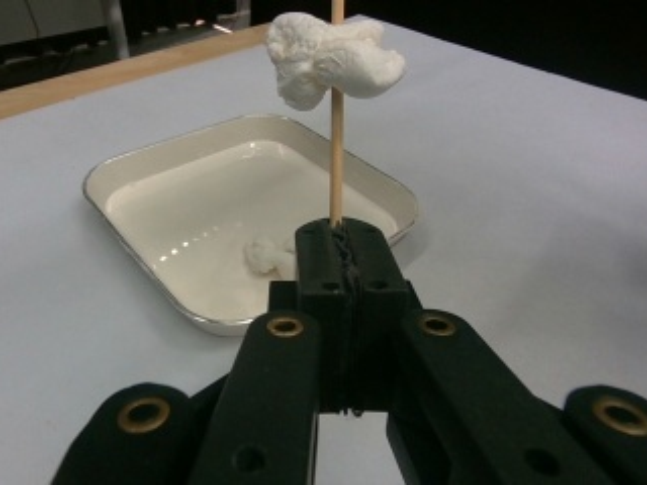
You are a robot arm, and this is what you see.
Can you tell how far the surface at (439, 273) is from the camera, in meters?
0.241
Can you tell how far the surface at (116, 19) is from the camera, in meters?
1.479
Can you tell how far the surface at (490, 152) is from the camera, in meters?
0.345
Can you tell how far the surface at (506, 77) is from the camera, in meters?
0.465
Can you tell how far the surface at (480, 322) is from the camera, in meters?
0.219
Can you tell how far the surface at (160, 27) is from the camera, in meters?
2.049
